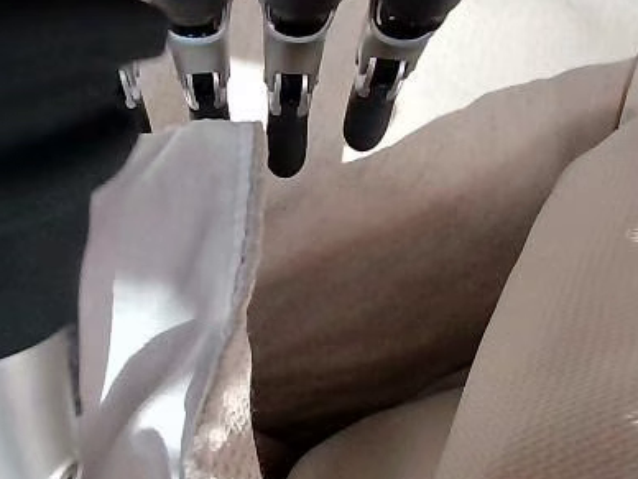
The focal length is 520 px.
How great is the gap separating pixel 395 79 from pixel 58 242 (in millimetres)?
119

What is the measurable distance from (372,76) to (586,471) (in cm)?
11.2

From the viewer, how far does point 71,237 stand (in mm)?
59

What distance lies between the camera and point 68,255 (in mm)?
60

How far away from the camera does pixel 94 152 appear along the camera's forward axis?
57mm

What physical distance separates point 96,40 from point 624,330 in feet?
0.504

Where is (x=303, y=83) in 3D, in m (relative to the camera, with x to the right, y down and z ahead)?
(-0.005, -0.044, 0.153)

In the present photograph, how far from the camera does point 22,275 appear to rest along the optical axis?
5.5 cm

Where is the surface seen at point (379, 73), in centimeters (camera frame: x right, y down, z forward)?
(1.5, -4.5, 15.4)

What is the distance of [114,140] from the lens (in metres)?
0.059

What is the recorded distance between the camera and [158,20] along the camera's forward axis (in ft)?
0.199

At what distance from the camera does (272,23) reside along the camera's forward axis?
141 millimetres

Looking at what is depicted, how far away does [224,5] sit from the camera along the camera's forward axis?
139mm

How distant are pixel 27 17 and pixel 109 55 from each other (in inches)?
0.41

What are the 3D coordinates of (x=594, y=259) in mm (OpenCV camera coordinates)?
(85, 7, 185)

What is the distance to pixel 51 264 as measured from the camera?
5.8cm
